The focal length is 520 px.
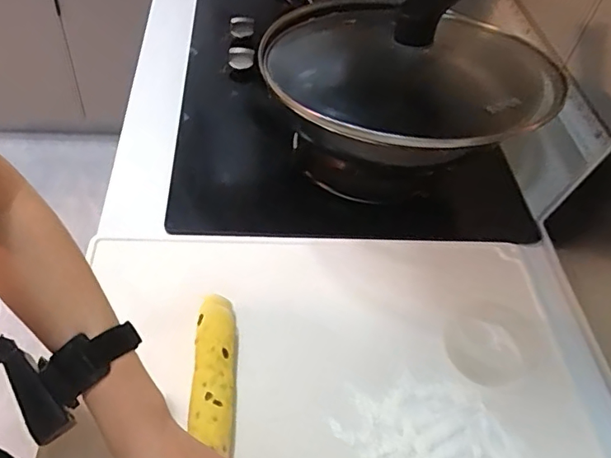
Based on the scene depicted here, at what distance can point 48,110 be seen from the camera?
1534mm

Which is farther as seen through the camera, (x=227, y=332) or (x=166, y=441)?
(x=227, y=332)

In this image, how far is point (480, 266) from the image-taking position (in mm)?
629

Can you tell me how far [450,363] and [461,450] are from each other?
0.277ft

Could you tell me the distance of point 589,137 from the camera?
0.747 metres

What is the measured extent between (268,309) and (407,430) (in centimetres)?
17.2

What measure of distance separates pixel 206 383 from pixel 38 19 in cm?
131.1

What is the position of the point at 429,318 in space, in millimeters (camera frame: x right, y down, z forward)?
(125, 94, 572)

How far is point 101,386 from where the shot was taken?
35.7cm

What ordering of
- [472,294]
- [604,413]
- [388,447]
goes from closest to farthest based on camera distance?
[388,447], [604,413], [472,294]

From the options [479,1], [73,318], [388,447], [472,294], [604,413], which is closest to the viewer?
[73,318]

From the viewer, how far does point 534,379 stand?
21.32 inches

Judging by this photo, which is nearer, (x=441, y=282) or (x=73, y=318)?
(x=73, y=318)

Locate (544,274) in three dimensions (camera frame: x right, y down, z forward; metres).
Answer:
(0.262, 0.052, 0.631)

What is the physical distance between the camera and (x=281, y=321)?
21.09 inches

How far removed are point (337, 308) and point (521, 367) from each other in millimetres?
184

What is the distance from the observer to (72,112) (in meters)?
1.539

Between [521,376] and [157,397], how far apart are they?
0.355 m

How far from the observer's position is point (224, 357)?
482 mm

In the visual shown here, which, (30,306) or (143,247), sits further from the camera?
(143,247)

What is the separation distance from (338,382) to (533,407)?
180 millimetres

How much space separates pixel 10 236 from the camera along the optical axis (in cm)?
34.1

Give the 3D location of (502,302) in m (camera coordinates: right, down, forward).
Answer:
(0.206, 0.080, 0.597)
